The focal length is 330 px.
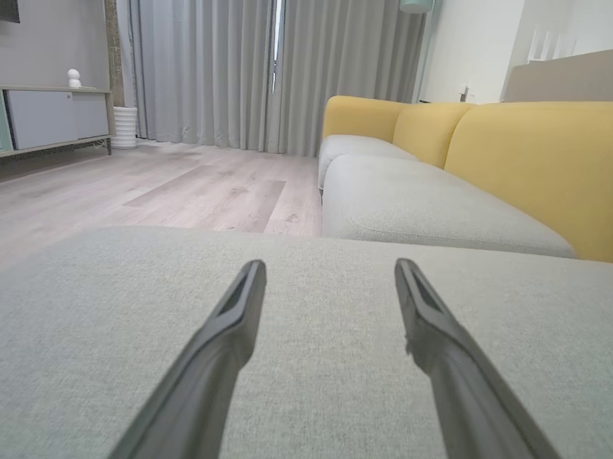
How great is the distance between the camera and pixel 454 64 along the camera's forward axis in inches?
93.96

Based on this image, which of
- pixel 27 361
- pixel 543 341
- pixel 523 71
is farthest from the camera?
pixel 523 71

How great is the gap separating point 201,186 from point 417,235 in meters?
1.698

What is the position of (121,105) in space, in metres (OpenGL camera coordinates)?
(-1.599, 1.073, -2.952)

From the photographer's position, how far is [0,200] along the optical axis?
153.8 centimetres

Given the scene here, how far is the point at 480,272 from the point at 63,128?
101.67 inches

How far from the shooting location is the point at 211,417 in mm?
63

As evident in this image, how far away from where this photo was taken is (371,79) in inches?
133.36

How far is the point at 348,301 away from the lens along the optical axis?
321 mm

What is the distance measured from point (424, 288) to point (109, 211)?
5.680 feet

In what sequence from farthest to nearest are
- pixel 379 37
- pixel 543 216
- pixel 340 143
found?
pixel 379 37 → pixel 340 143 → pixel 543 216

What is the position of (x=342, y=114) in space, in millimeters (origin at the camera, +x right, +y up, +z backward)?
(303, 947, -2725)

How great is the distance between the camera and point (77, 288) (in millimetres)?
325

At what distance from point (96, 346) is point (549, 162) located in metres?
1.090

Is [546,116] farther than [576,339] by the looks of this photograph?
Yes

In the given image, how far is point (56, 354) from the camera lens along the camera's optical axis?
24.2 centimetres

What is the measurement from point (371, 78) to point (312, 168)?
1232mm

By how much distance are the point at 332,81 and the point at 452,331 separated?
145.06 inches

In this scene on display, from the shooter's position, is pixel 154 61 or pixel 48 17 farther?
pixel 154 61

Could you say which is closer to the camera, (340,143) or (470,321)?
(470,321)

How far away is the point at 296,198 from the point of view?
80.35 inches

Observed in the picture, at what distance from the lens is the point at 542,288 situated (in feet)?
1.224

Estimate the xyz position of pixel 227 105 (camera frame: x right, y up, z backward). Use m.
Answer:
(-0.822, 1.299, -3.529)
